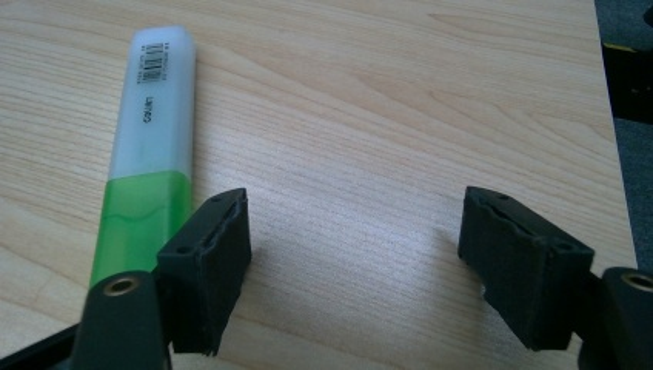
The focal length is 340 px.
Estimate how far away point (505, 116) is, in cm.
13.5
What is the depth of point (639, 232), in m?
0.800
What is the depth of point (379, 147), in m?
0.127
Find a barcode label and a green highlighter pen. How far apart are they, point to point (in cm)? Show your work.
Barcode label: pixel (153, 67), depth ≈ 12.7 cm
Green highlighter pen: pixel (145, 207), depth ≈ 9.7 cm
Offset in the image plane ≈ 5.3 cm
Depth offset = 12.7 - 9.7 = 3.0 cm
Straight-line distance = √(offset in the image plane² + depth offset²) = √(5.3² + 3.0²) = 6.1 cm
